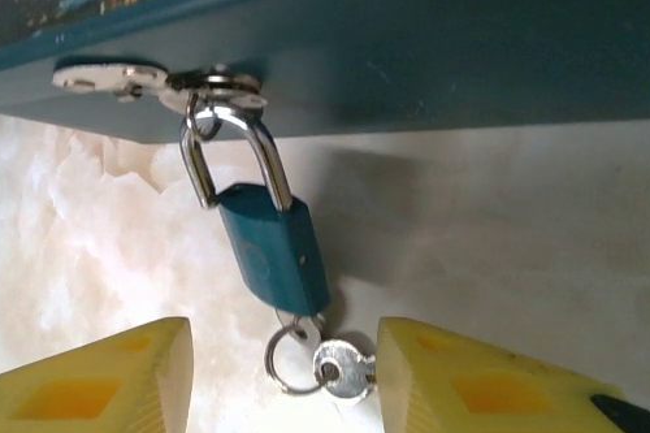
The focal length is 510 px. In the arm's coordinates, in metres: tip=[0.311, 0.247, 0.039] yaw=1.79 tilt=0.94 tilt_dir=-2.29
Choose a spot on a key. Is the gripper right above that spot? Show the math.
Key: pixel (346, 368)
Spot straight below the gripper: (362, 332)
Error right in the image ≈ -0.005 m
Error up in the image ≈ -0.007 m
Image right, in the arm's axes = (cos(yaw), sin(yaw)) = (cos(1.79), sin(1.79)) = (-0.217, 0.976)
Image up, in the arm's axes = (-sin(yaw), cos(yaw)) = (-0.976, -0.217)
Move = error right * image right + error up * image up = -0.005 * (-0.217, 0.976) + (-0.007) * (-0.976, -0.217) = (0.008, -0.003) m
New position = tip + move = (0.311, 0.247) + (0.008, -0.003) = (0.319, 0.244) m
Distance to move = sqrt(0.008^2 + (-0.003)^2) = 0.009 m
Lined up (within 0.02 m)? 0.009 < 0.02, so yes
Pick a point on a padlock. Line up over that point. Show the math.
Padlock: pixel (272, 249)
Spot straight below the gripper: (362, 332)
Error right in the image ≈ -0.004 m
Error up in the image ≈ 0.017 m
Image right, in the arm's axes = (cos(yaw), sin(yaw)) = (cos(1.79), sin(1.79)) = (-0.217, 0.976)
Image up, in the arm's axes = (-sin(yaw), cos(yaw)) = (-0.976, -0.217)
Move = error right * image right + error up * image up = -0.004 * (-0.217, 0.976) + 0.017 * (-0.976, -0.217) = (-0.016, -0.008) m
New position = tip + move = (0.311, 0.247) + (-0.016, -0.008) = (0.295, 0.239) m
Distance to move = sqrt((-0.016)^2 + (-0.008)^2) = 0.018 m
Lined up before the move (within 0.02 m)? 0.018 < 0.02, so yes
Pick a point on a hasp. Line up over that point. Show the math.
Hasp: pixel (146, 81)
Spot straight below the gripper: (362, 332)
Error right in the image ≈ 0.004 m
Error up in the image ≈ 0.039 m
Image right, in the arm's axes = (cos(yaw), sin(yaw)) = (cos(1.79), sin(1.79)) = (-0.217, 0.976)
Image up, in the arm's axes = (-sin(yaw), cos(yaw)) = (-0.976, -0.217)
Move = error right * image right + error up * image up = 0.004 * (-0.217, 0.976) + 0.039 * (-0.976, -0.217) = (-0.039, -0.005) m
New position = tip + move = (0.311, 0.247) + (-0.039, -0.005) = (0.272, 0.242) m
Distance to move = sqrt((-0.039)^2 + (-0.005)^2) = 0.039 m
Lined up before the move (within 0.02 m)? 0.039 >= 0.02, so no
